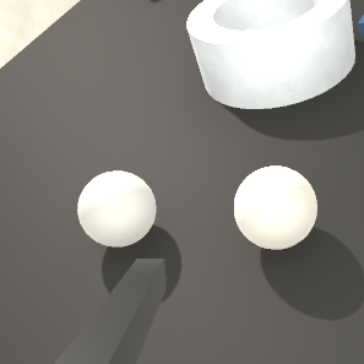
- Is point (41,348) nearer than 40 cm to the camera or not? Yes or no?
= yes
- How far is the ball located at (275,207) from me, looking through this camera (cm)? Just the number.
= 23.3
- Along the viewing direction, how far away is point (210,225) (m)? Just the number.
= 0.286
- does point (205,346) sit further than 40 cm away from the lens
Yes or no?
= no
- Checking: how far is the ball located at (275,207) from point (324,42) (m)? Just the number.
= 0.151
